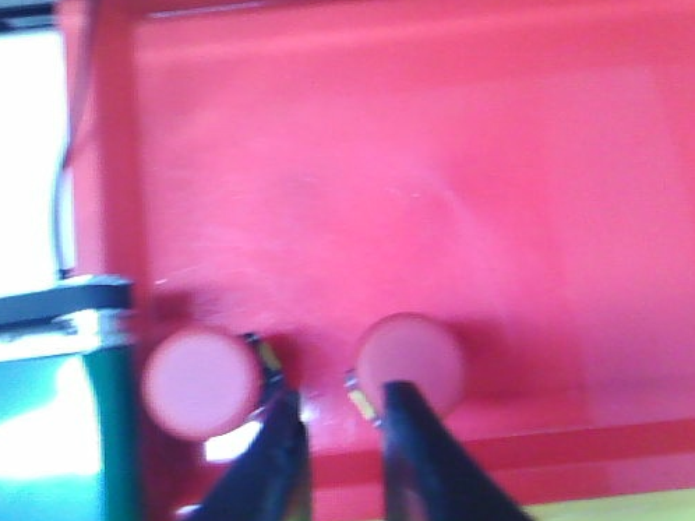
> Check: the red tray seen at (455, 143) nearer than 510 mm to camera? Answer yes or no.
Yes.
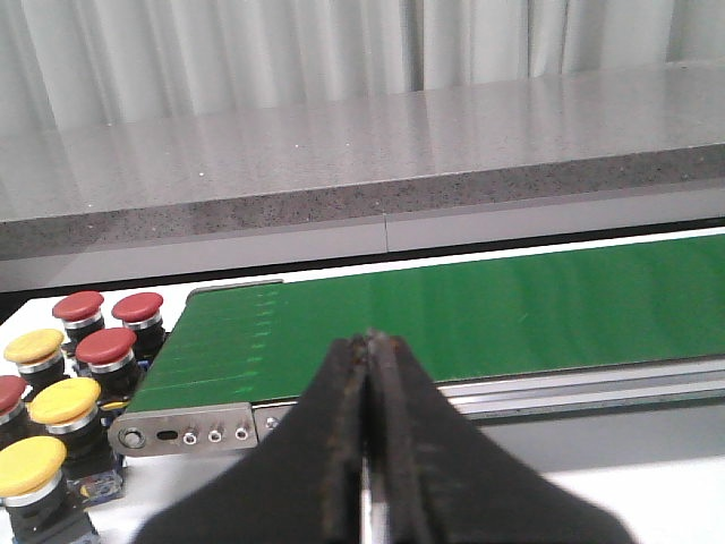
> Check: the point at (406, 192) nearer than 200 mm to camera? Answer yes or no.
No.
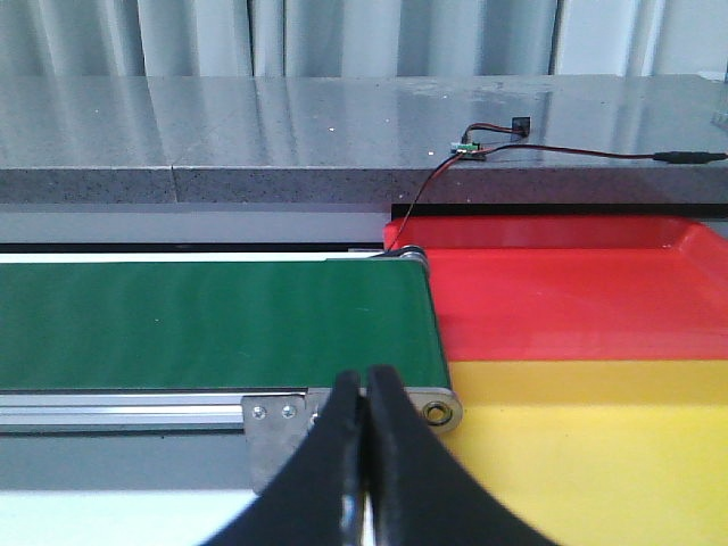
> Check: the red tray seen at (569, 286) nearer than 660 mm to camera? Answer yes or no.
Yes.
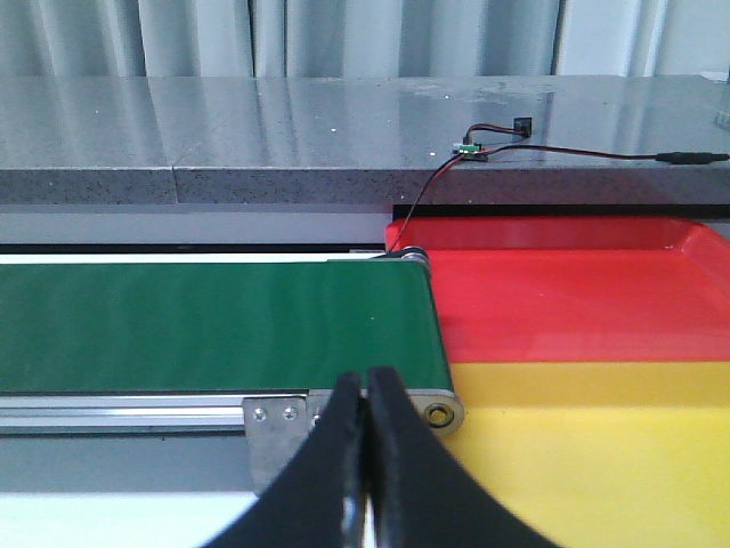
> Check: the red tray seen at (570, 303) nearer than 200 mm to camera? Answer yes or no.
No.
